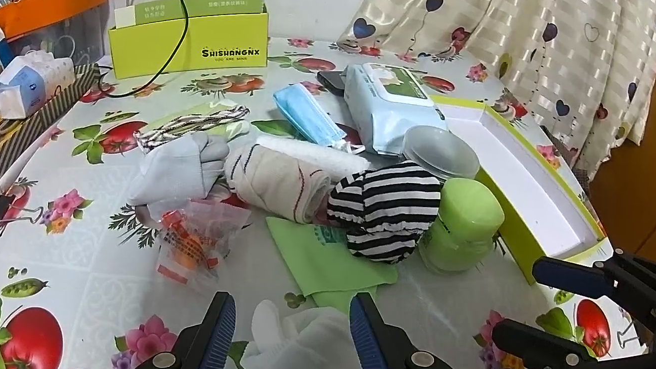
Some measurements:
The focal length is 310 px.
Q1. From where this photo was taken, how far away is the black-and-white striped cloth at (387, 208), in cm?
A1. 19.7

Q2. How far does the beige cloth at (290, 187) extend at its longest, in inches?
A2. 3.2

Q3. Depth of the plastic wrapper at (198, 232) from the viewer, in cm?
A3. 20.2

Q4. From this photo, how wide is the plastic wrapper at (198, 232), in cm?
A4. 5.3

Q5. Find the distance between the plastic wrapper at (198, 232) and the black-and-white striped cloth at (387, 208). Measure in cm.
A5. 12.7

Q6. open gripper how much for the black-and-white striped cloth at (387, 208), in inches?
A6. 2.7

